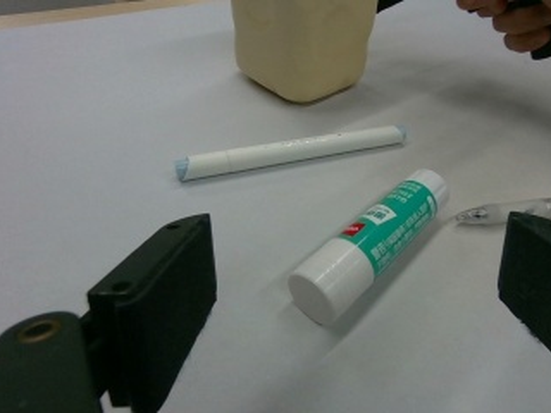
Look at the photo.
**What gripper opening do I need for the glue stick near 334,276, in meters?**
0.023m

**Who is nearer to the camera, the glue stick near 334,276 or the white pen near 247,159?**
The glue stick

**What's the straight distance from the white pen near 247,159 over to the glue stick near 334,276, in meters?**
0.099m

